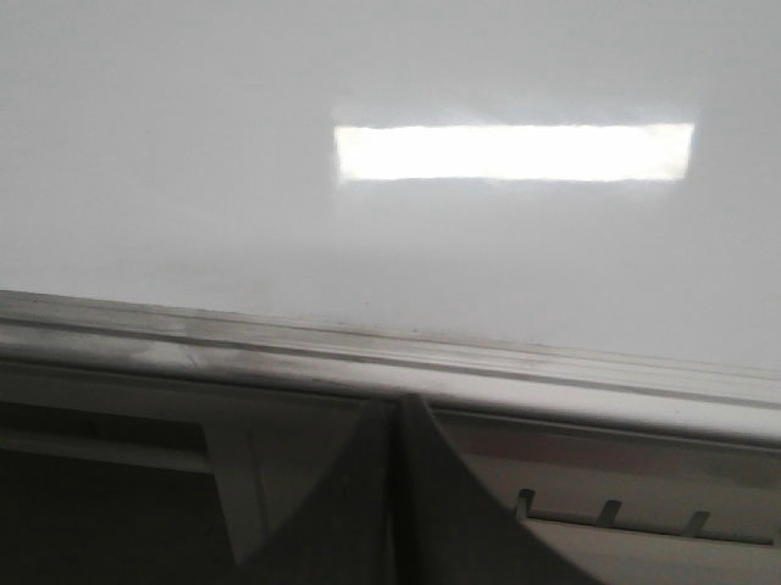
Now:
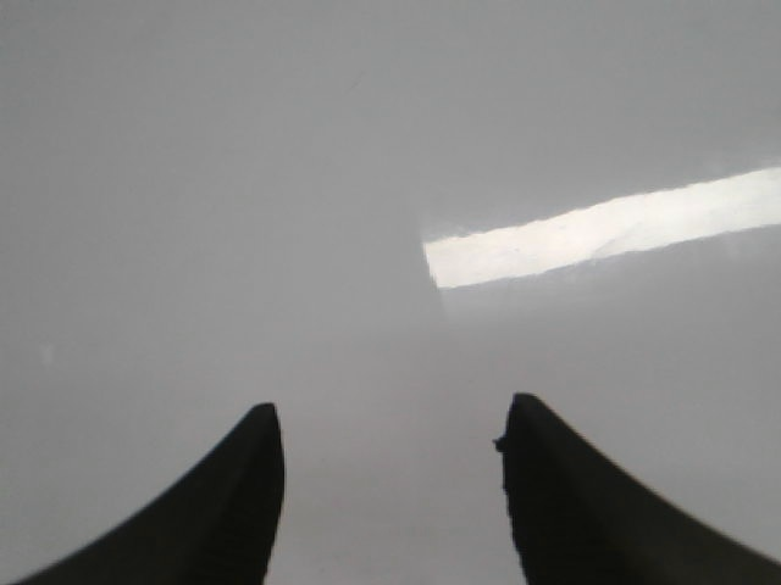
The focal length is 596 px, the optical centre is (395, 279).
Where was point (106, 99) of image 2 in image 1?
out of view
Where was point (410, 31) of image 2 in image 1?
out of view
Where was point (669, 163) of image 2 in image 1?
out of view
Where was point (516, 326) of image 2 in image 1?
[450, 20]
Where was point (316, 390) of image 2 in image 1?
[168, 53]
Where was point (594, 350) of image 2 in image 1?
[539, 66]
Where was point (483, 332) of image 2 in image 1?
[407, 20]
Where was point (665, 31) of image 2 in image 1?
out of view
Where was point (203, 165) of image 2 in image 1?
out of view
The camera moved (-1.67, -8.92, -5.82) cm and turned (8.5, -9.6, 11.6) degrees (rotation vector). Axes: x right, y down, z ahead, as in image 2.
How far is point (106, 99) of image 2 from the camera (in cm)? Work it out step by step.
Same point in image 1: out of view, so can't triangulate
Estimated depth: about 39.2 cm
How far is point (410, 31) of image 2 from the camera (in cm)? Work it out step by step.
Same point in image 1: out of view, so can't triangulate
Estimated depth: about 34.4 cm
